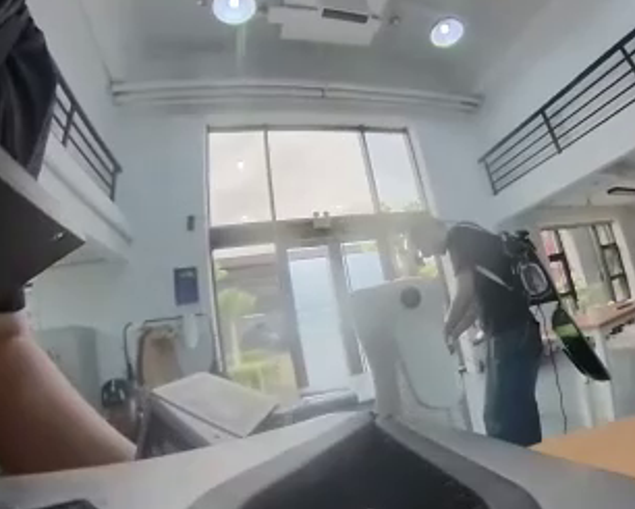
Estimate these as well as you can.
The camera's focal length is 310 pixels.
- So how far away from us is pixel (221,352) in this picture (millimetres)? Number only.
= 4736
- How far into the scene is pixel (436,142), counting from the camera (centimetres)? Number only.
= 649.8
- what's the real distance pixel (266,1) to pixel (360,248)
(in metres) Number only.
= 4.870
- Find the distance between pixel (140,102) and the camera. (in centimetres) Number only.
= 525.7
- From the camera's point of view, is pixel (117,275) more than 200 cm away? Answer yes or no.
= yes
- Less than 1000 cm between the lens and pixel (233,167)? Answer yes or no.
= yes
